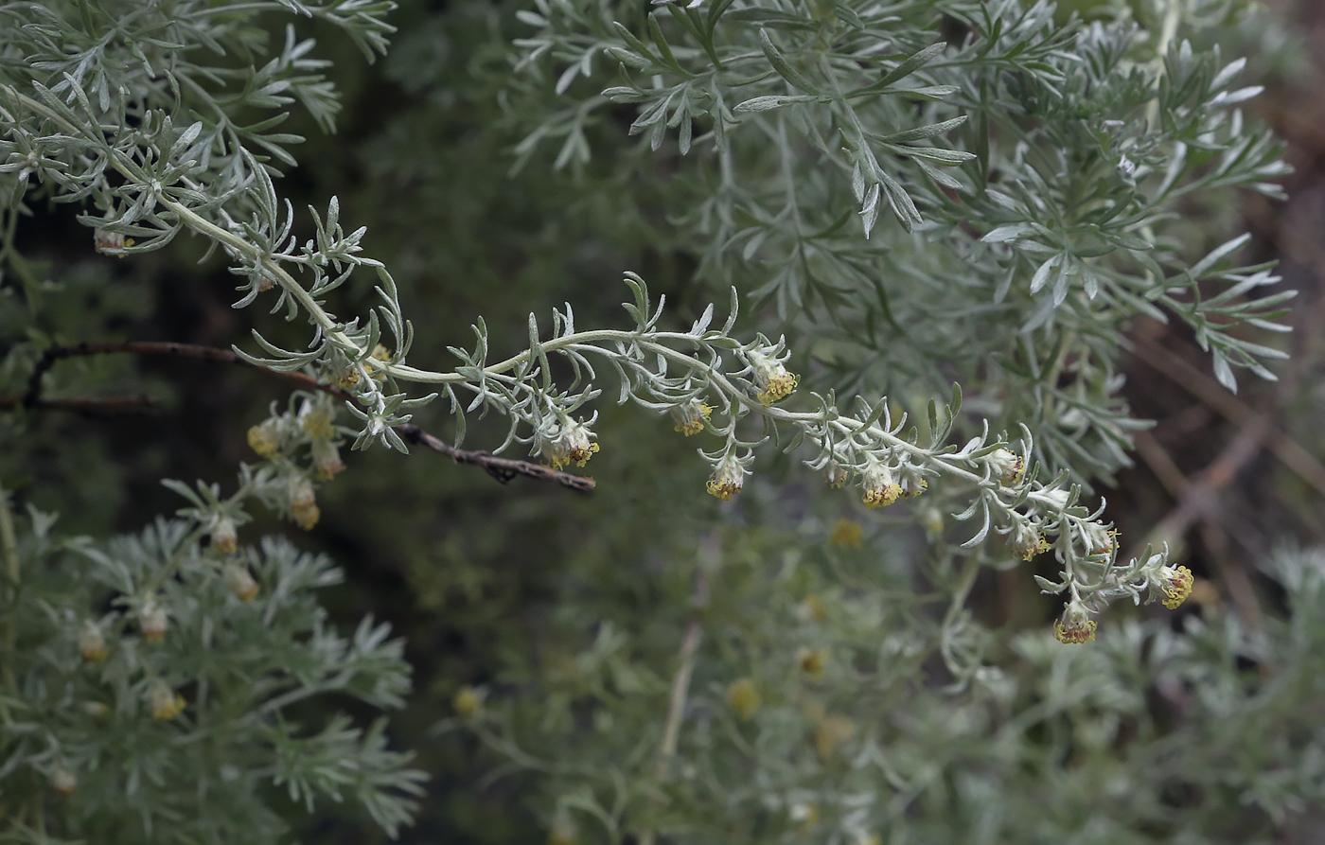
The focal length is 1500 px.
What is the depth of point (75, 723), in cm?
26.3
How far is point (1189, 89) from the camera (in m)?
0.245
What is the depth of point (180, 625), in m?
0.267
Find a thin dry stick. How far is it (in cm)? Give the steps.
Location: (302, 380)
Endpoints: (44, 353), (592, 480)
Apparent size = sqrt((592 - 44)**2 + (480 - 353)**2) = 563 px
Physical size ~ 8.5 cm
Depth = focal length * physical size / apparent size = 1500 * 8.5 / 563 = 22.6 cm
